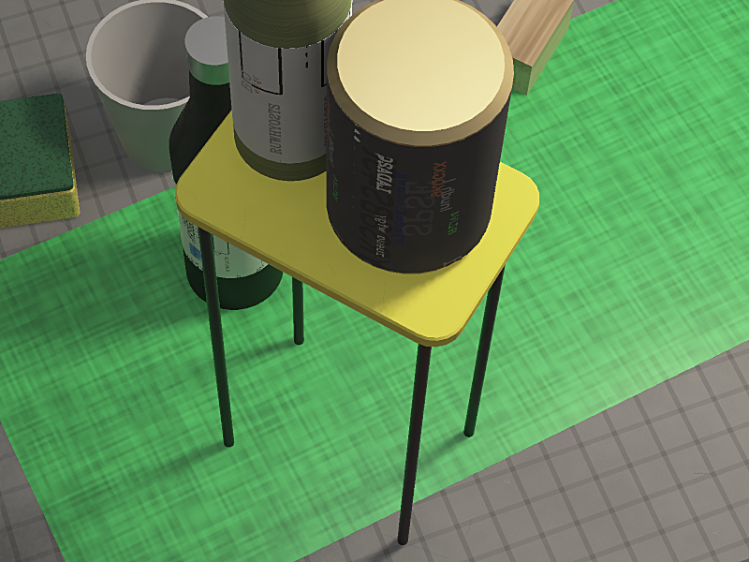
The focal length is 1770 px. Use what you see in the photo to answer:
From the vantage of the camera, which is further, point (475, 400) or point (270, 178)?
point (475, 400)

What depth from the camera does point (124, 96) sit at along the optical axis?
3.661 feet

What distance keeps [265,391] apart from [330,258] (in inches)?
11.07

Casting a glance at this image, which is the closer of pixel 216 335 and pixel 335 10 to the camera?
pixel 335 10

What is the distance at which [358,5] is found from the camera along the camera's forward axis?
3.883 feet

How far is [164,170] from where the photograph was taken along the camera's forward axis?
43.85 inches

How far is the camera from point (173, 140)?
953 mm

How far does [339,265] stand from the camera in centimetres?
77.5

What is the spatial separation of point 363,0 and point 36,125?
24.2 centimetres

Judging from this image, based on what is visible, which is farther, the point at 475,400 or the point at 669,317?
the point at 669,317

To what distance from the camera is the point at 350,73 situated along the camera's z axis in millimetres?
691

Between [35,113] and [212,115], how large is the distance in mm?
217

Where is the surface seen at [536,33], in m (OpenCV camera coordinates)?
(0.104, -0.159, 1.136)

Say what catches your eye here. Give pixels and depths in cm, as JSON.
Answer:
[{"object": "can", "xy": [415, 131], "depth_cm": 67.9}, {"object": "block", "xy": [534, 36], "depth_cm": 113.5}]

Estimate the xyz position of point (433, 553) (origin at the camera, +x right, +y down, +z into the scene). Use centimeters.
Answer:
(3.4, 15.4, 99.9)

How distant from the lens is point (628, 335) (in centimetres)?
106.9

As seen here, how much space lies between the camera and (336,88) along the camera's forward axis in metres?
0.69

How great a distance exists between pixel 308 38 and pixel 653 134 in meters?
0.48
